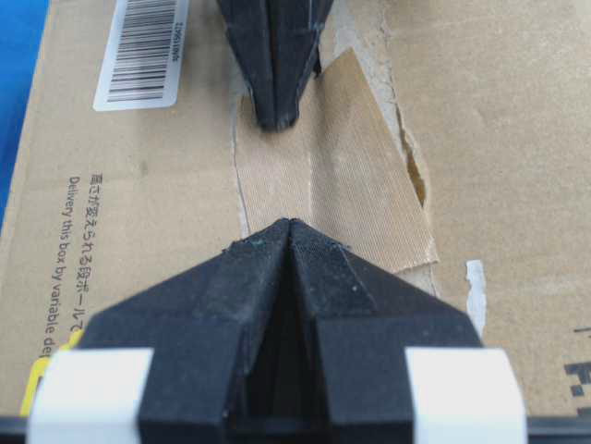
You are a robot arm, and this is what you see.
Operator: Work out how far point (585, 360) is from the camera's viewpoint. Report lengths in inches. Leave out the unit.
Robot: 5.2
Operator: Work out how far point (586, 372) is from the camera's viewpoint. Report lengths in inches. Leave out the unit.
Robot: 5.2
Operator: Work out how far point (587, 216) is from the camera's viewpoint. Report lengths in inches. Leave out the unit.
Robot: 5.7
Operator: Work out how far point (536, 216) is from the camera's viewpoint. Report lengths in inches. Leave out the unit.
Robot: 5.8
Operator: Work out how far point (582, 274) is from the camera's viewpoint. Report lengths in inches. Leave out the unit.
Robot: 5.5
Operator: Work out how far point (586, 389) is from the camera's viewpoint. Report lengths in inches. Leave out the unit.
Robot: 5.1
